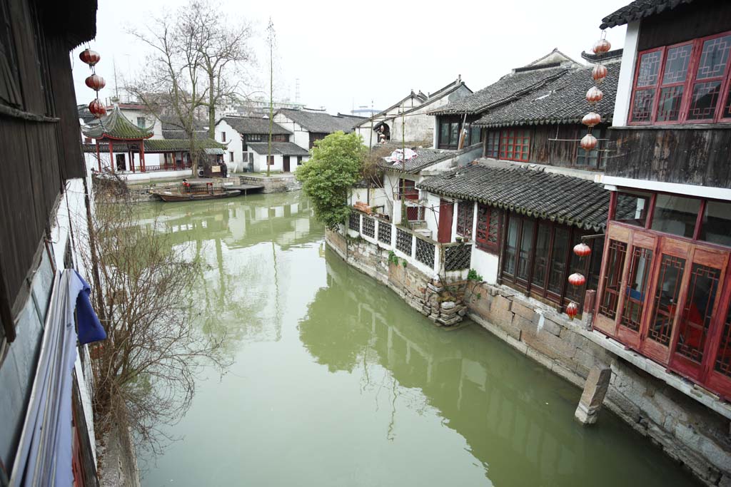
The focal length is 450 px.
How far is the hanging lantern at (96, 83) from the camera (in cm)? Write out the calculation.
Edge pixels: (86, 77), (104, 87)
Real size ≈ 31.1 cm
Size in pixels = √((104 - 86)² + (87 - 77)²) = 21 px
Depth = focal length · real size / size in pixels = 450 · 31.1 / 21 = 666.4 cm
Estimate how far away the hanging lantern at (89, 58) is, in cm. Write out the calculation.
Edge pixels: (81, 51), (98, 62)
Real size ≈ 30.2 cm
Size in pixels = √((98 - 81)² + (62 - 51)²) = 20 px
Depth = focal length · real size / size in pixels = 450 · 30.2 / 20 = 679.5 cm
